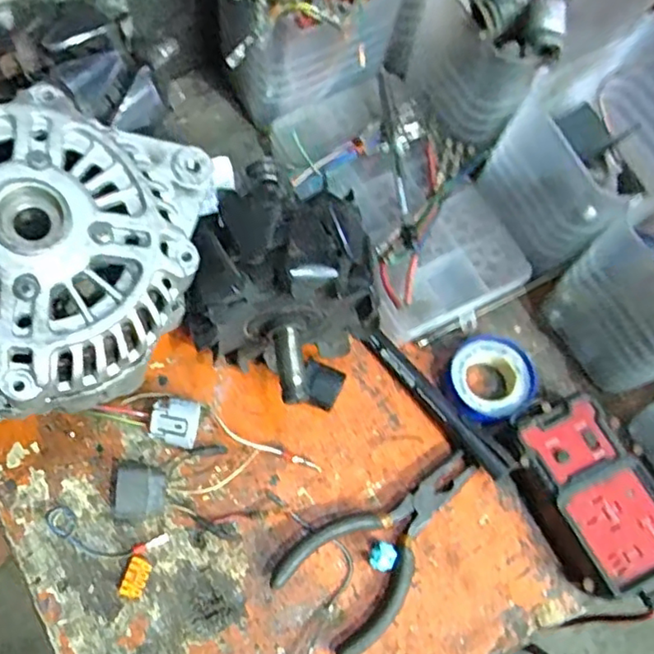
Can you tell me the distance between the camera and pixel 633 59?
416mm

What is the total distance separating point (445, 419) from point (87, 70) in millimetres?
283

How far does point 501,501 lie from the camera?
0.37 meters

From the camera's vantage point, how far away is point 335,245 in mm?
321

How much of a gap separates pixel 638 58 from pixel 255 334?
0.27 metres

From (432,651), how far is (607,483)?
137 millimetres

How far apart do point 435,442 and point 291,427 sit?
8.8 cm

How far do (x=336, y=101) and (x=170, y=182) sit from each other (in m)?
0.18

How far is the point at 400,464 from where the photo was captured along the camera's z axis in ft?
1.21

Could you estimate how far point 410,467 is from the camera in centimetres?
36.9

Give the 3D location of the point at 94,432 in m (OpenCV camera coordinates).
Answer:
(-0.142, 0.064, 0.350)

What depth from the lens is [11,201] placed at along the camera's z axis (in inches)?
9.98

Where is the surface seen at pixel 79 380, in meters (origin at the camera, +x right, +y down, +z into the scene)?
(-0.115, 0.024, 0.269)

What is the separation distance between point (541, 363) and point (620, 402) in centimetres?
5.5

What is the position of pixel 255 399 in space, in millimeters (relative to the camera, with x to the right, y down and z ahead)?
(-45, 47, 376)

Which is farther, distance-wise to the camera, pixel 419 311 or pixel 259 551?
pixel 419 311

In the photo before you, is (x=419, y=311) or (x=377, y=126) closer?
(x=419, y=311)

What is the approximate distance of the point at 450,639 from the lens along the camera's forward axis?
33.2 centimetres

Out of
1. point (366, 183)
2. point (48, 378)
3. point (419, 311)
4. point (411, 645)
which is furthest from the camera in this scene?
point (366, 183)

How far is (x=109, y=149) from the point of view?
28.4 cm

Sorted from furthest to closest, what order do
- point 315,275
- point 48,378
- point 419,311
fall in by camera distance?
point 419,311
point 315,275
point 48,378

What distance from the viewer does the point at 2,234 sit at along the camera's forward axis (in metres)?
0.25
